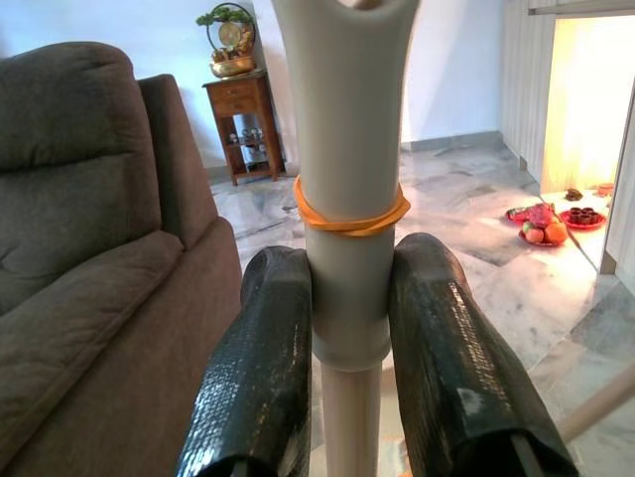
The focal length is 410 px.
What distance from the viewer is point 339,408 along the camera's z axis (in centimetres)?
11.5

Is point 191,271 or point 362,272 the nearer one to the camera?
point 362,272

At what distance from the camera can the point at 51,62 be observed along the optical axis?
799 millimetres

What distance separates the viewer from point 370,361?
104 millimetres

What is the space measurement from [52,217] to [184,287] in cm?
29.7

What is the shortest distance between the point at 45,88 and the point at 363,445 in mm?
937

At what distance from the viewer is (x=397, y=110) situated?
2.84 inches

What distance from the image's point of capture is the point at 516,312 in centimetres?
124.3

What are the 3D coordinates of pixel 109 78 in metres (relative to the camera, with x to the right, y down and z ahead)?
(-0.424, -0.321, 0.808)

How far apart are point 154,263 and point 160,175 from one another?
21.3cm

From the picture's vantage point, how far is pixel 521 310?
1247 mm

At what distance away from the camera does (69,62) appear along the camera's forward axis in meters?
0.797

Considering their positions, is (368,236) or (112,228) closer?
(368,236)

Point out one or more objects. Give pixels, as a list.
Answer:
- orange band (350, 226)

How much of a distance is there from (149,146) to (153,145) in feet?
0.113

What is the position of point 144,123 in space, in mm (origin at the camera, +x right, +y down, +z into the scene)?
(-373, -242, 853)

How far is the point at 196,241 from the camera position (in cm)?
96.5

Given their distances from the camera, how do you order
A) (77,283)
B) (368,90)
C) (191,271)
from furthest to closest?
(191,271) → (77,283) → (368,90)
